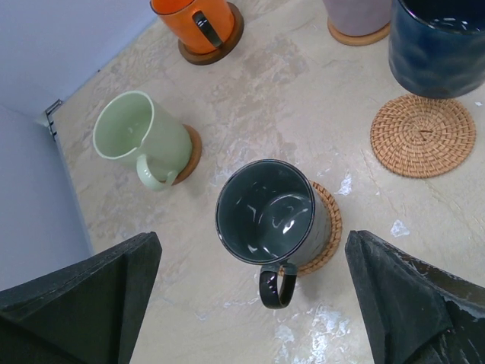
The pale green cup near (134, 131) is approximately 7.7 cm in width.
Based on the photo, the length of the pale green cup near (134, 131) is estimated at 11.8 cm.
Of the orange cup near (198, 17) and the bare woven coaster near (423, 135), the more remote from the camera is the orange cup.
